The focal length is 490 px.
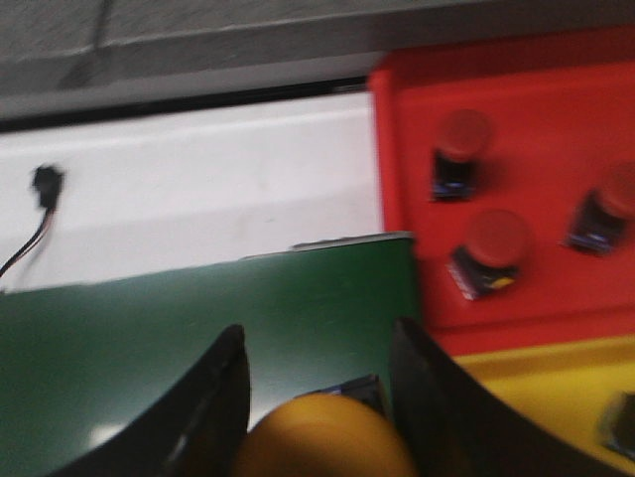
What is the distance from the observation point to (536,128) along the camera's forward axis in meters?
0.405

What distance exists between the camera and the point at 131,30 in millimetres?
372

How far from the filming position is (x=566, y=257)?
35.8 cm

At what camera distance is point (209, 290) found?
0.310m

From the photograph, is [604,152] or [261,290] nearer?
[261,290]

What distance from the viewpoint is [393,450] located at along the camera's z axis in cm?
9.0

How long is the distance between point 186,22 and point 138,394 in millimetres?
264

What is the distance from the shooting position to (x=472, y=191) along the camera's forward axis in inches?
14.97

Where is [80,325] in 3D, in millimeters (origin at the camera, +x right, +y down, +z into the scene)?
(-148, 62, 312)

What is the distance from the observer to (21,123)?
477 mm

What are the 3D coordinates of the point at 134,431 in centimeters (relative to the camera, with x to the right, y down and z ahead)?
(-2.7, 3.0, 7.3)

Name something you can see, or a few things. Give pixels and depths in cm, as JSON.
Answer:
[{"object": "yellow tray", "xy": [556, 398], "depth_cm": 32.6}, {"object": "red tray", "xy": [536, 119], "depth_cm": 40.8}, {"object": "yellow button", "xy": [322, 437], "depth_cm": 9.1}]

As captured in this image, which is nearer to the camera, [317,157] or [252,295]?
[252,295]

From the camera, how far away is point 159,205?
42.2cm

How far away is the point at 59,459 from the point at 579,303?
0.348 meters

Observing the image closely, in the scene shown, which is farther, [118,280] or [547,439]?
[118,280]

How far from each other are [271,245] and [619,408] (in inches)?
10.23

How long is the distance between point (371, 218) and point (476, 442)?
330 millimetres
